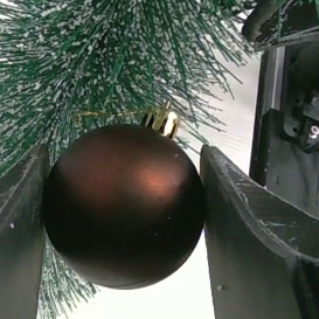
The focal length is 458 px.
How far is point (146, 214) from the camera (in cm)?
11.9
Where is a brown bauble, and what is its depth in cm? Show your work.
Pixel: (125, 207)
Edges: (123, 125), (123, 289)
Span in pixels = 289 - 125 = 164 px
Physical span ≈ 4.5 cm
Depth = focal length × physical span / span in pixels = 458 × 4.5 / 164 = 12.6 cm
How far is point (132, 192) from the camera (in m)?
0.120
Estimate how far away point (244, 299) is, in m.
0.085
